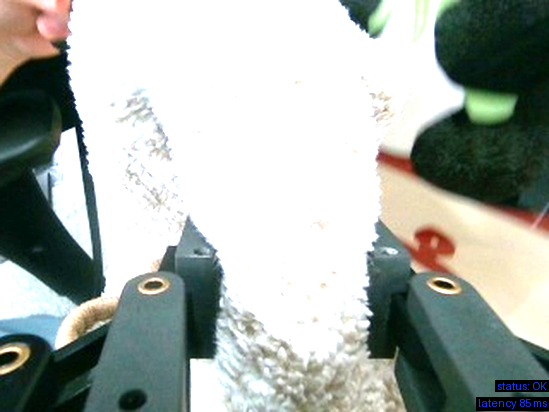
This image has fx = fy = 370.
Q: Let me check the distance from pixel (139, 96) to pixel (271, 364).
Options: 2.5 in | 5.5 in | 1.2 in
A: 2.5 in
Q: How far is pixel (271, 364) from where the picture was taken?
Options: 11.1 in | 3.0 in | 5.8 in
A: 3.0 in
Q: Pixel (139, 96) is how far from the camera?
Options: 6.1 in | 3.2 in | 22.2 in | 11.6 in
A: 3.2 in
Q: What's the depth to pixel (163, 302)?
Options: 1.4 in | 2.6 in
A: 2.6 in
